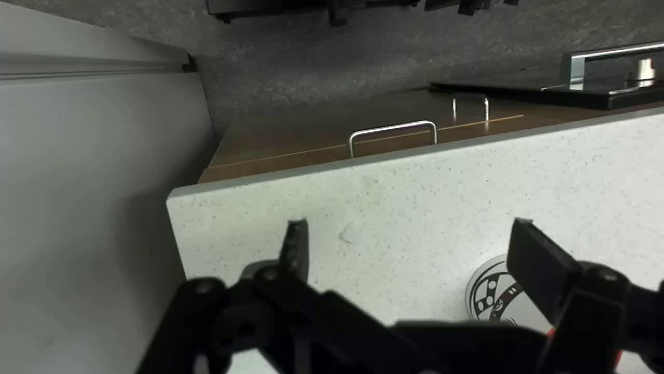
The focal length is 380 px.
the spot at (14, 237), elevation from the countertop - 3.3 cm
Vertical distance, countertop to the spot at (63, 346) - 3.0 cm
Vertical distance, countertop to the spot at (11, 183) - 1.7 cm
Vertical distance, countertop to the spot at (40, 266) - 2.2 cm
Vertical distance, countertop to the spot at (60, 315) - 2.2 cm
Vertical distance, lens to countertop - 30.8 cm
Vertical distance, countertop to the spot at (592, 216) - 0.0 cm
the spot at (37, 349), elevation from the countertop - 5.2 cm
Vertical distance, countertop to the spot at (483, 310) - 3.2 cm
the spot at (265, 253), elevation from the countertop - 0.0 cm
